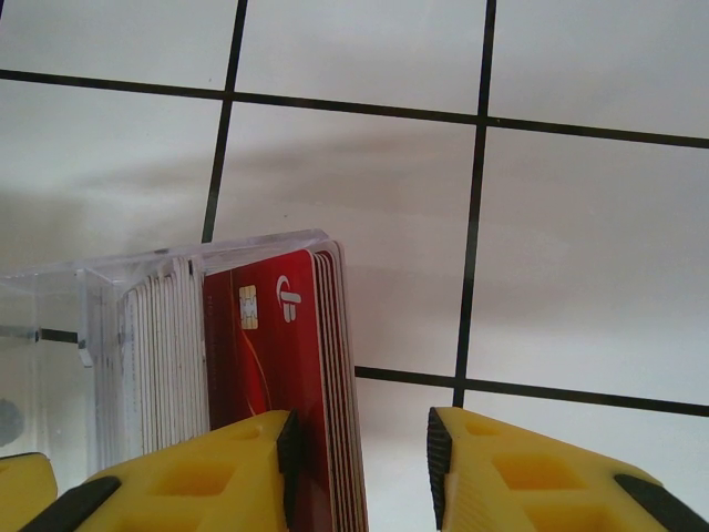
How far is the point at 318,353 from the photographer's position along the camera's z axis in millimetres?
84

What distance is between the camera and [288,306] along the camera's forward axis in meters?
0.090

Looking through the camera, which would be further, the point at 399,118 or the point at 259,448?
the point at 399,118

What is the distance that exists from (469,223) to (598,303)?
56mm

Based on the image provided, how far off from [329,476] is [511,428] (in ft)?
0.115

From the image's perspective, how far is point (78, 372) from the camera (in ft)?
0.530

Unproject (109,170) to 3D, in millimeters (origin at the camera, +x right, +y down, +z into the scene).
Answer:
(-96, -39, 169)

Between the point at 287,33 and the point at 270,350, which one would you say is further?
the point at 287,33

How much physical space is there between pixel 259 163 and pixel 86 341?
0.093 meters

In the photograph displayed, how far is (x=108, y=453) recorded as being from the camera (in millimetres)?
157

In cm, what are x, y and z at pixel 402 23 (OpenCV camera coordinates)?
(1.9, -9.8, 17.3)

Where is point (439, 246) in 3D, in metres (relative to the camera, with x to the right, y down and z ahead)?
(0.032, -0.009, 0.164)

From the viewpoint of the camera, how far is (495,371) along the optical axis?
159mm

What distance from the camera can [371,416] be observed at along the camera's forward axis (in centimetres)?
15.8

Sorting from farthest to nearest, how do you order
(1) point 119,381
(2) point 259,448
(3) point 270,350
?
(1) point 119,381
(3) point 270,350
(2) point 259,448

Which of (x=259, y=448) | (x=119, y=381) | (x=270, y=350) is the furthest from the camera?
(x=119, y=381)

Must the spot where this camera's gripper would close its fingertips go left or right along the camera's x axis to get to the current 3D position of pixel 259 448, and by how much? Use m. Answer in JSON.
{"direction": "left", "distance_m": 0.018}

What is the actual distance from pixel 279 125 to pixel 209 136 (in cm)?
2.8

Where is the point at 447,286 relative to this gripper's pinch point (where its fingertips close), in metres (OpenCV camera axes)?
(0.032, -0.029, 0.069)

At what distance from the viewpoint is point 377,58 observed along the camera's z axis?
0.172m

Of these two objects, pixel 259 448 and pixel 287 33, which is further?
pixel 287 33

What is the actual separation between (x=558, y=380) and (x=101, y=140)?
19.7 centimetres

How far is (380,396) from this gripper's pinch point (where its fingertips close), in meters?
0.067

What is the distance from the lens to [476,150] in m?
0.167

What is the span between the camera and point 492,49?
0.562 ft

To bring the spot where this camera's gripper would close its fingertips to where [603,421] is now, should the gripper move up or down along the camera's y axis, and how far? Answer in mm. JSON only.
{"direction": "down", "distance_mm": 20}

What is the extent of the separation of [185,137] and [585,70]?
159 millimetres
